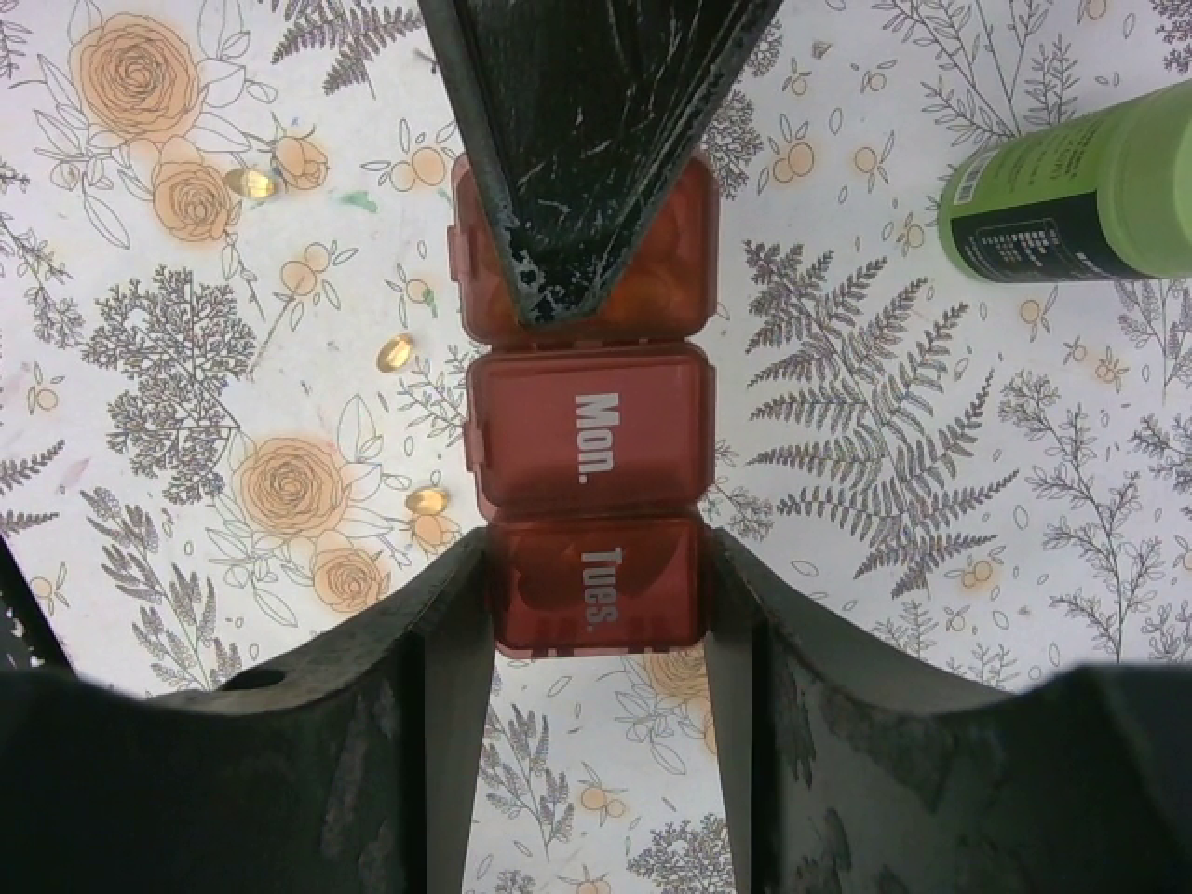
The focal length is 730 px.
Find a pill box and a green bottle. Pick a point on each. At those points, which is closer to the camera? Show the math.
Pill box: at (598, 429), depth ~ 11.7 cm
Green bottle: at (1083, 200), depth ~ 19.5 cm
Depths: 11.7 < 19.5
Closer to the camera: pill box
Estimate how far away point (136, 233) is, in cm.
25.2
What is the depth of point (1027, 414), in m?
0.29
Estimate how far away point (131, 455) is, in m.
0.27
